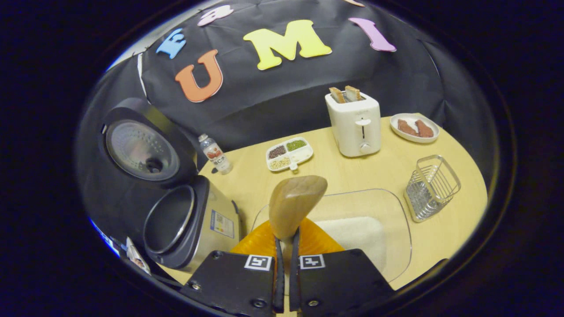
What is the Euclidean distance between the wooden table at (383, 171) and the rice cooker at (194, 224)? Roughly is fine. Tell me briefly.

Just about 40 centimetres.

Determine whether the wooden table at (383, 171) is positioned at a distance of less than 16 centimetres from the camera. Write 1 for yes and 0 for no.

0

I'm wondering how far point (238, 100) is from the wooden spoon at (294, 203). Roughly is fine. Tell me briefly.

~69 centimetres

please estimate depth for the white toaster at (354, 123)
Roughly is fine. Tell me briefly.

30 centimetres or so.

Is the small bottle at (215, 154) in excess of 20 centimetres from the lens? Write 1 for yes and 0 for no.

1

